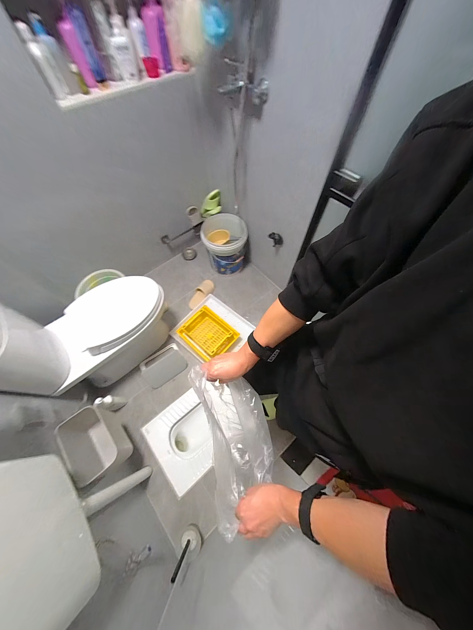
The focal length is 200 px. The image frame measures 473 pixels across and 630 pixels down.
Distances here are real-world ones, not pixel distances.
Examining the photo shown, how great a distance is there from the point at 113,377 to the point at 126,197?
108.8 cm

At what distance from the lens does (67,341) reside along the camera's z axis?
0.98m

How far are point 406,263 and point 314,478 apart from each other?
1205 millimetres

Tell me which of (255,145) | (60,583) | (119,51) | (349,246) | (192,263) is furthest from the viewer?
(192,263)

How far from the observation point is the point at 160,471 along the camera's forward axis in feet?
3.47

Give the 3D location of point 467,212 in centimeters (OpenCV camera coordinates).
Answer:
(19.8, -8.7, 17.4)

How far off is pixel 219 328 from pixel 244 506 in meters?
0.98

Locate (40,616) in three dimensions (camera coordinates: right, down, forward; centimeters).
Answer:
(-37.3, 57.6, 38.9)

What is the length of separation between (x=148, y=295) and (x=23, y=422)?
0.68 meters

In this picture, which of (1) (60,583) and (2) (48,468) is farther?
(2) (48,468)

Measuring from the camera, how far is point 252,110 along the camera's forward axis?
855 mm

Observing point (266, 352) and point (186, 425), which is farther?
point (186, 425)

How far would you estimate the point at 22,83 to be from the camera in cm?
72.8

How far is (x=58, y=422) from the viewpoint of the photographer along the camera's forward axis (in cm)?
80.4

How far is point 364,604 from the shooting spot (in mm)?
277

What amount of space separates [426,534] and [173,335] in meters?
1.29

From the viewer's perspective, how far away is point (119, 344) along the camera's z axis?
3.155 ft

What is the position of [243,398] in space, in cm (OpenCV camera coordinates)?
(1.7, 21.9, 53.8)

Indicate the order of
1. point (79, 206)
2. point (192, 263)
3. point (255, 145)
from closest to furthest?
1. point (255, 145)
2. point (79, 206)
3. point (192, 263)

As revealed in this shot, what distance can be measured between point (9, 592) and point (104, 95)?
151.4 cm

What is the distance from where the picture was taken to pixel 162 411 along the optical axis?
1.18m

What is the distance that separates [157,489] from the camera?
3.329ft

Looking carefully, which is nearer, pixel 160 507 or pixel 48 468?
pixel 48 468
